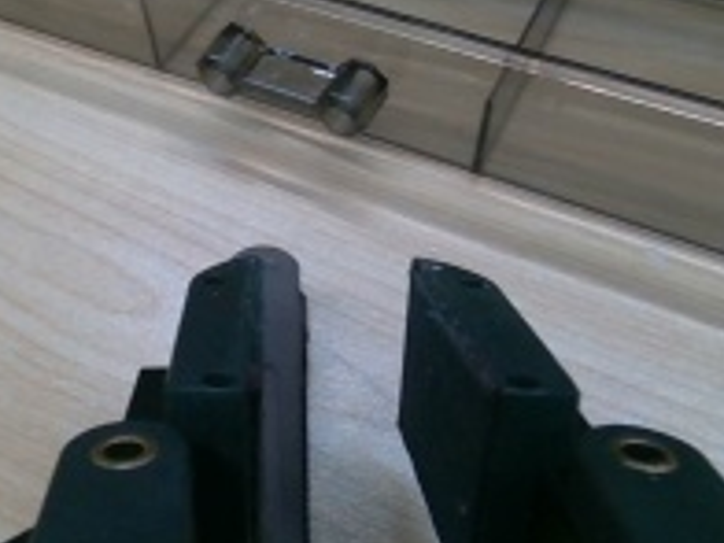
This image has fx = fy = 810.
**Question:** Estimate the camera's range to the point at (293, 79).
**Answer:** 15.0 cm.

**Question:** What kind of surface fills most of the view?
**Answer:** Pale wood-grain surface

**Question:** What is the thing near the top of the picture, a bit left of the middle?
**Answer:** It's a smoky, see-through drawer handle with two rounded ends joined by a bar.

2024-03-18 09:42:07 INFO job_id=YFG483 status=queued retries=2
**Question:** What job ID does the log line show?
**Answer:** YFG483

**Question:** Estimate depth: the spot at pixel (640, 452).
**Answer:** 7.3 cm.

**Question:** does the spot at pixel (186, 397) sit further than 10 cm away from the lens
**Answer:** No.

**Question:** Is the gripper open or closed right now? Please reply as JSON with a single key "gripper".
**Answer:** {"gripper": "open"}

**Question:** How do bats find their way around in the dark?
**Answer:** Most bats use echolocation, making high-pitched calls and listening for the echoes.

